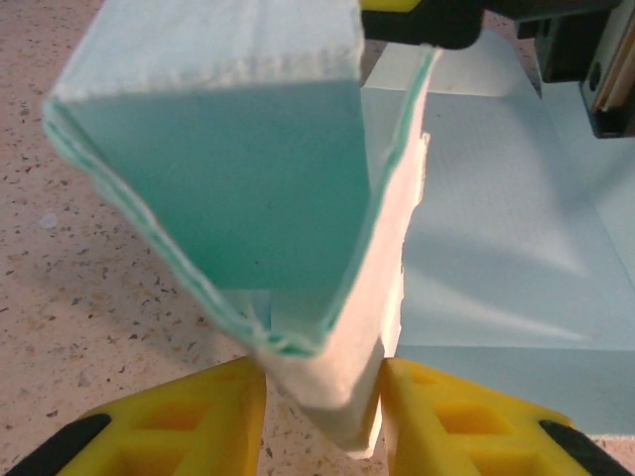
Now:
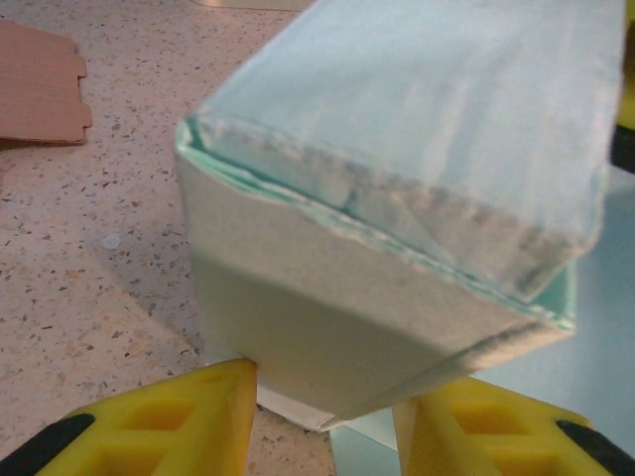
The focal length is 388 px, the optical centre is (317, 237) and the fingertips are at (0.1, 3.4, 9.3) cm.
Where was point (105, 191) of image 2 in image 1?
[30, 176]
